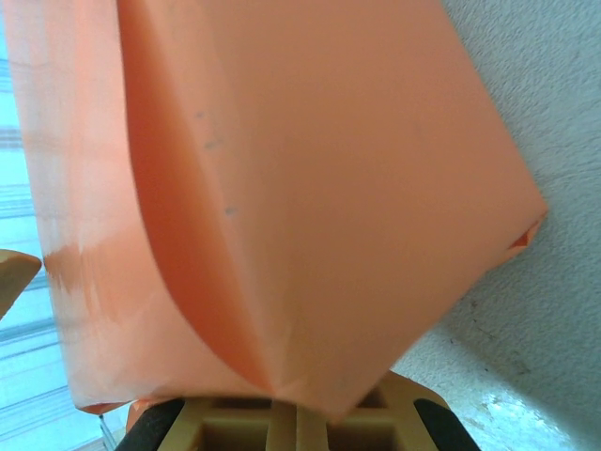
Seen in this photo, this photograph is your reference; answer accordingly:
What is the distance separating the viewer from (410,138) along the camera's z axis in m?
0.070

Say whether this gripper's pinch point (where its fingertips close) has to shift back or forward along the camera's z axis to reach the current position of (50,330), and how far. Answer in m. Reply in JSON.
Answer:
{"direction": "forward", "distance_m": 0.496}

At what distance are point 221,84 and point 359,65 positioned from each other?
2.7 centimetres

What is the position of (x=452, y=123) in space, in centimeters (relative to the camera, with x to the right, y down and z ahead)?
(3.1, -2.0, 7.4)

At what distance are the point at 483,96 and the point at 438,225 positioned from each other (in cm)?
3.2

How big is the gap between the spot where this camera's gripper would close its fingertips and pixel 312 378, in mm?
36

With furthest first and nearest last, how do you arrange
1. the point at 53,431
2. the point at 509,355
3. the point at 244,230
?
the point at 53,431
the point at 509,355
the point at 244,230

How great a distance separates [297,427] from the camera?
57 millimetres

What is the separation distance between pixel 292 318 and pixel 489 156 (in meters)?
0.051

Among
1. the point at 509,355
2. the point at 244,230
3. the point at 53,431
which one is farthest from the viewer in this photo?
the point at 53,431

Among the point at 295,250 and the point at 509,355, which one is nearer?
the point at 295,250

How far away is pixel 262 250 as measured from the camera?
0.198ft

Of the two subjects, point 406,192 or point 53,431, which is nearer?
point 406,192

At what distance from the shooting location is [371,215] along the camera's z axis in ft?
0.213

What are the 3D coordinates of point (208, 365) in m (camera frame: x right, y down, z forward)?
(-0.015, 0.024, 0.062)

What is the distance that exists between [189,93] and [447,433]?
68 mm

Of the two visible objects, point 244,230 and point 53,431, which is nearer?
point 244,230

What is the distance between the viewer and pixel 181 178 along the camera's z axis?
0.064 metres

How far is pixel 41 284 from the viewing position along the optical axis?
583 millimetres

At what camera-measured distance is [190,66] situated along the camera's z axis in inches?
2.48

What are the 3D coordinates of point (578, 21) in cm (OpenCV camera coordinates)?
(5.1, -3.7, 6.7)

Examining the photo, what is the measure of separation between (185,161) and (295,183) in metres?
0.019

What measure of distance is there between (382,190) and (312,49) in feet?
0.096

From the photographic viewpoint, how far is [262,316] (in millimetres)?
59

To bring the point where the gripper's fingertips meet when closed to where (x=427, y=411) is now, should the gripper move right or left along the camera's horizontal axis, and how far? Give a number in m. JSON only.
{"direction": "right", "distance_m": 0.020}

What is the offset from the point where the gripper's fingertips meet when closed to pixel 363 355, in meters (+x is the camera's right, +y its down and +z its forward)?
(0.010, -0.012, -0.033)

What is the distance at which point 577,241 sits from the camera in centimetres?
7.1
